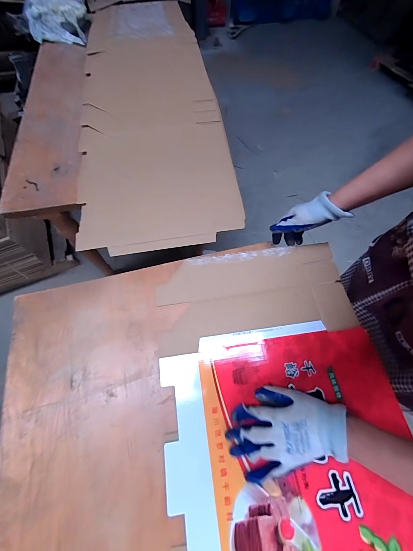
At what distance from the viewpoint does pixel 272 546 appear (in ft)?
1.308

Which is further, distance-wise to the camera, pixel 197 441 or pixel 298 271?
pixel 298 271

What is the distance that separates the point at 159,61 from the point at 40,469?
118.7 cm

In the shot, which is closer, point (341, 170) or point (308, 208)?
point (308, 208)

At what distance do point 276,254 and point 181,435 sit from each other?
0.398 m

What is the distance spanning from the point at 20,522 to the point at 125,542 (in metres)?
0.160

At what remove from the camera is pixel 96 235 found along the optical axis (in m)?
0.574

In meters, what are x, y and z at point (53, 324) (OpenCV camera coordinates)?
(-0.312, 0.094, 0.501)

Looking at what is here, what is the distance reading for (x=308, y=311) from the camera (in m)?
0.529

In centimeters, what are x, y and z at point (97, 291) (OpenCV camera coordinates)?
(-23.7, 2.8, 52.4)

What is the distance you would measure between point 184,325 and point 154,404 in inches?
5.75

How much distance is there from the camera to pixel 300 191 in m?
1.642

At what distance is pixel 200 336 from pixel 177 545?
288mm

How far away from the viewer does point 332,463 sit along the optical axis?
1.424ft

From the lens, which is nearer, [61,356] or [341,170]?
[61,356]

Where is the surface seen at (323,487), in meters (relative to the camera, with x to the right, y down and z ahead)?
(0.180, 0.322, 0.424)

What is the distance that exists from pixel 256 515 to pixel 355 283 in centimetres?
45.2

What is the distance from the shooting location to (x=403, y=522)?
418 millimetres

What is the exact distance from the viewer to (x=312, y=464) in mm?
429

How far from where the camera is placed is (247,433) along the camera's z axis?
0.419m

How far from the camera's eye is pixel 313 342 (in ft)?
1.658

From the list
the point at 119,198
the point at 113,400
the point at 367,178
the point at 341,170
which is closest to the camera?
the point at 367,178

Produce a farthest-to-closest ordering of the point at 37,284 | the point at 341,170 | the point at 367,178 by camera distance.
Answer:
the point at 341,170, the point at 37,284, the point at 367,178
